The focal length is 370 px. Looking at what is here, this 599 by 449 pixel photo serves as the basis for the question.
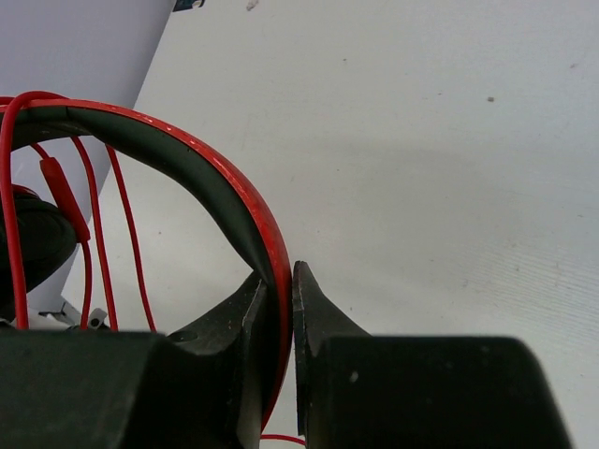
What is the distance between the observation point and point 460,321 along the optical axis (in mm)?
350

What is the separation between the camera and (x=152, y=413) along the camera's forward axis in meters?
0.03

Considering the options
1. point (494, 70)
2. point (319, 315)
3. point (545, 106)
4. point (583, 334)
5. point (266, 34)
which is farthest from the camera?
point (266, 34)

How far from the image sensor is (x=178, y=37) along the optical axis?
0.77 m

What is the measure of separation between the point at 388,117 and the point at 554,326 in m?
0.28

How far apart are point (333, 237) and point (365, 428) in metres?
0.41

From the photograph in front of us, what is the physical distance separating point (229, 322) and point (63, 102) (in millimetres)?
99

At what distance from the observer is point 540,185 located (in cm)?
34.0

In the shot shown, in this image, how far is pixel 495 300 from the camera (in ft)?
1.11

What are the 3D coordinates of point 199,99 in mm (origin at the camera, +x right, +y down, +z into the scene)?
(-183, -239, 668)

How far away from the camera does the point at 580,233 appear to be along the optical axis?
0.32 meters

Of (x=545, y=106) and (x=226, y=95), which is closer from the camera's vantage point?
(x=545, y=106)

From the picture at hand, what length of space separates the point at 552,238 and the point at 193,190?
0.33 m

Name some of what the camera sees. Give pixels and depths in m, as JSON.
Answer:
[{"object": "headband", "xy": [201, 178], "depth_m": 0.119}]

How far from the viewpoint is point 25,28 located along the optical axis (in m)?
0.65

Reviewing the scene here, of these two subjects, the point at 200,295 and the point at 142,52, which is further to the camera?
the point at 142,52

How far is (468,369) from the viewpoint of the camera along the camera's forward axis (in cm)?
3.3

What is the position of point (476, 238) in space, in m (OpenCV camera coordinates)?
(0.174, 0.009, 0.359)
